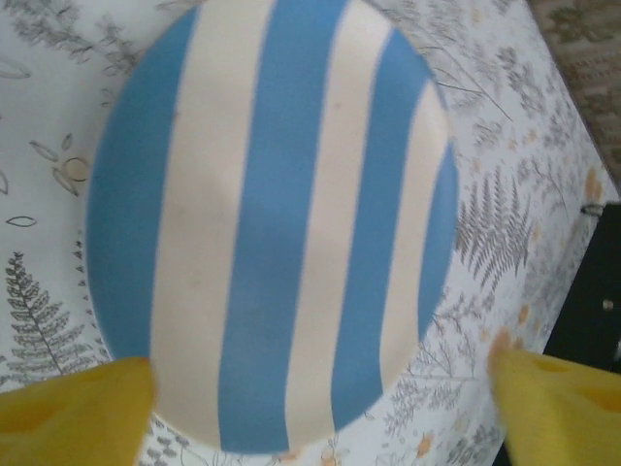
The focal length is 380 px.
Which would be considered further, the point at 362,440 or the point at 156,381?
the point at 362,440

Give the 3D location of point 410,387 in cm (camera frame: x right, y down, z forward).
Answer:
(6.7, 10.6, 25.9)

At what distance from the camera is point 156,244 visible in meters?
0.13

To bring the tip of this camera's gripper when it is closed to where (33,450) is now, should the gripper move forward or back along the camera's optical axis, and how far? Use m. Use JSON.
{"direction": "back", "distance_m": 0.035}

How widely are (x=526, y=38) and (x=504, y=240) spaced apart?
16.6 centimetres

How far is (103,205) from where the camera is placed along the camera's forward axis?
4.41 inches

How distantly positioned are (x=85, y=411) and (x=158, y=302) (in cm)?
6.2

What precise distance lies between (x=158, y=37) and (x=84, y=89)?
3.1cm

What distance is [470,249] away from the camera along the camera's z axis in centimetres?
28.8

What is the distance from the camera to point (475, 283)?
11.83 inches

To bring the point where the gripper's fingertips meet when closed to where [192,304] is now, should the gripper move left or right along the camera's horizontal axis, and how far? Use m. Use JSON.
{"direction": "left", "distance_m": 0.047}

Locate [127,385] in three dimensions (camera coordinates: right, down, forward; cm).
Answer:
(-4.2, 3.4, 8.4)

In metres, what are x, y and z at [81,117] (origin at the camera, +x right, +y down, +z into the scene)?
(-0.073, -0.036, 0.118)

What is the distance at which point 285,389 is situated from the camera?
17.3 centimetres

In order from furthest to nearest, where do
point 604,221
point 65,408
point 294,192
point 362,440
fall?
point 604,221 → point 362,440 → point 294,192 → point 65,408

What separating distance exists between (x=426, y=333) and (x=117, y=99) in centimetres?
21.0

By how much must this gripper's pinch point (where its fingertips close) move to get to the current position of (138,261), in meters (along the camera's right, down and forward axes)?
(-0.059, -0.025, 0.029)

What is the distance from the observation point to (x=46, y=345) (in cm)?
11.9

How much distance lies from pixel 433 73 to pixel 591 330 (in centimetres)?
28.4

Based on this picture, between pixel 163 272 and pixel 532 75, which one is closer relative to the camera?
pixel 163 272

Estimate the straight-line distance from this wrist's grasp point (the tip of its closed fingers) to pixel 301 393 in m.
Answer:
0.10

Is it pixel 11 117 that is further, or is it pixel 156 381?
pixel 156 381

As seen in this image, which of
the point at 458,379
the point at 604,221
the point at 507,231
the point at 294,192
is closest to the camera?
the point at 294,192

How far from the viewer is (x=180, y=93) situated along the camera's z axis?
0.411 feet

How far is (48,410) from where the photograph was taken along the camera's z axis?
0.236 ft

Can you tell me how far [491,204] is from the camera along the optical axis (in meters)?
0.30

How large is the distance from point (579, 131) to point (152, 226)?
1.524 feet
